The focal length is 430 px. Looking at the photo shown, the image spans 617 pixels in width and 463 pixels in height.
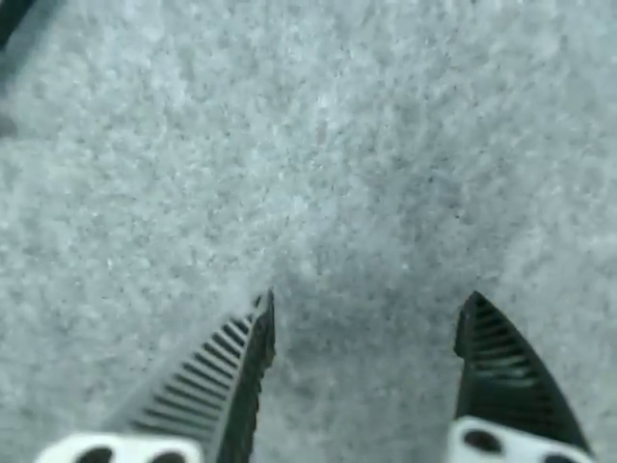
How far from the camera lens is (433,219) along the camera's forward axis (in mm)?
148

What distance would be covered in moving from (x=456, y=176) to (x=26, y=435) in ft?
0.56

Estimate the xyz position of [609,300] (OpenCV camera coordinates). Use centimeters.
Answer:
(11.6, 2.5, 16.7)

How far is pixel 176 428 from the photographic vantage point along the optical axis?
78 millimetres

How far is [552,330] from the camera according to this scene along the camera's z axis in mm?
167

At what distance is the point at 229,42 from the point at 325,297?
85 millimetres

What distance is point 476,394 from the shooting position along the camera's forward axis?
86 millimetres

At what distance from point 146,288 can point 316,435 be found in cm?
8.5

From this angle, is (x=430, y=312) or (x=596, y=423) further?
(x=596, y=423)

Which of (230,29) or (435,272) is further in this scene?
(435,272)

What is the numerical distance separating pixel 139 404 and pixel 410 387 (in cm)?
11.3

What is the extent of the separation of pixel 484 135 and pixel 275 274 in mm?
82

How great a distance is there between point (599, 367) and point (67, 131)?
0.690ft

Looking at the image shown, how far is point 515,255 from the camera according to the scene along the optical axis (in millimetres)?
156

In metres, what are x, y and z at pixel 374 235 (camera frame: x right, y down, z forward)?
(0.023, 0.001, 0.147)

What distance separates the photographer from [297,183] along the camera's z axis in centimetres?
13.8

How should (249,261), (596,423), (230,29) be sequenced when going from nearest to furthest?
(230,29) < (249,261) < (596,423)

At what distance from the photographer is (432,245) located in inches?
5.94

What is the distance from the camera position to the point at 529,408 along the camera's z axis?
0.265 ft

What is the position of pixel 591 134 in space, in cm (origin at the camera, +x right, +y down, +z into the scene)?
(9.5, -3.3, 14.6)

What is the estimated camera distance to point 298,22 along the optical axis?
12.5cm

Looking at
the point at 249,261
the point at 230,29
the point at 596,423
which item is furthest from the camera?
the point at 596,423

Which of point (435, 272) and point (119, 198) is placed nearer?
point (119, 198)
